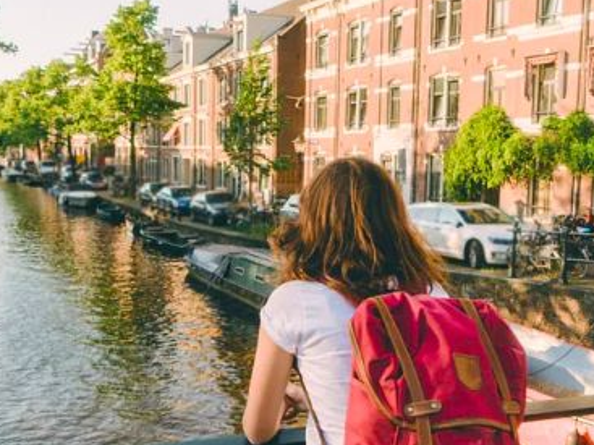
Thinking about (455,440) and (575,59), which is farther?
(575,59)

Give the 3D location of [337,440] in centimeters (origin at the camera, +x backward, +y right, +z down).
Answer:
(-232, 11, 63)

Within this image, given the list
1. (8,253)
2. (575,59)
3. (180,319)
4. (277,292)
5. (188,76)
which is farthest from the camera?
(188,76)

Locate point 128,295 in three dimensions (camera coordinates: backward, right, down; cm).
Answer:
(-2527, -551, 239)

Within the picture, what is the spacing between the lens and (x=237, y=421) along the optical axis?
14.9 meters

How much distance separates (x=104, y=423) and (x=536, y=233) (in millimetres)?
11388

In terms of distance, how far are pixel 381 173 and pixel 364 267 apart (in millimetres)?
364

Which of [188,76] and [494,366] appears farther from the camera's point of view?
[188,76]

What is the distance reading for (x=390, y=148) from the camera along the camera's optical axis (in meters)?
35.6

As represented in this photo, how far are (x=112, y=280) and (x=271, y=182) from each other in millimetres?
18377

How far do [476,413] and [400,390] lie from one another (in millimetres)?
197

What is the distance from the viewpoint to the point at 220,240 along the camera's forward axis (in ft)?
111

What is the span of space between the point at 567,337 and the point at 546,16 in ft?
45.8

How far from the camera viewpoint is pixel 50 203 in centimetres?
5698

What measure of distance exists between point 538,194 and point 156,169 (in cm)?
4321

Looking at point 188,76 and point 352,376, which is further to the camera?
point 188,76

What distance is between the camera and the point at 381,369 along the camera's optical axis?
6.60 ft

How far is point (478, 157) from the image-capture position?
2666 centimetres

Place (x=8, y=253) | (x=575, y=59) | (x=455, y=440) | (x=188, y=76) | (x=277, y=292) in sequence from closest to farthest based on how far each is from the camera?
(x=455, y=440) < (x=277, y=292) < (x=575, y=59) < (x=8, y=253) < (x=188, y=76)

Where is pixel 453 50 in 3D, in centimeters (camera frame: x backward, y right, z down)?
(-3216, 614, -682)

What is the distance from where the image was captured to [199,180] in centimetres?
5562

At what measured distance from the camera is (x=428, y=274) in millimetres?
2498

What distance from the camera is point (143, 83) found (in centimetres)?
4744
